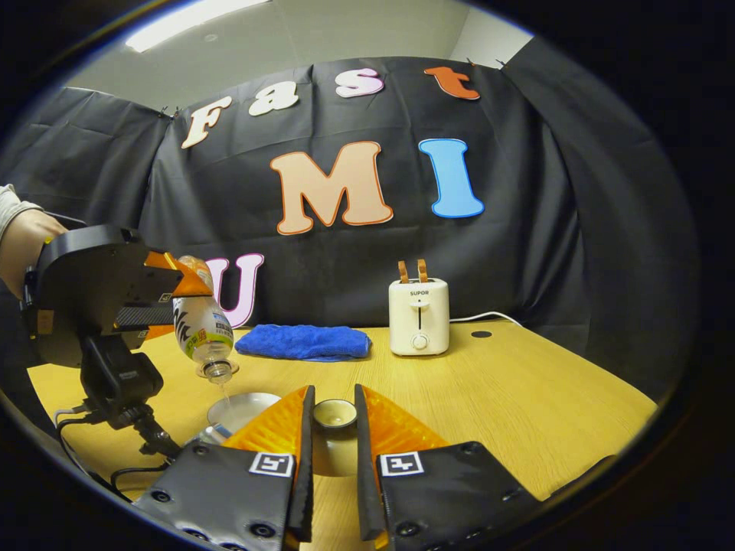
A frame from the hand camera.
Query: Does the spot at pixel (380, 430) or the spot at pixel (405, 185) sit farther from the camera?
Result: the spot at pixel (405, 185)
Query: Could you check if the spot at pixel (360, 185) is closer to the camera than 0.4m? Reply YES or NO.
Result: NO
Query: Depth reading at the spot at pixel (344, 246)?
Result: 0.806m
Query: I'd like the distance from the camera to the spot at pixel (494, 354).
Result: 0.444m
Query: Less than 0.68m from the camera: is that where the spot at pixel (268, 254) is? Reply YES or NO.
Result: NO
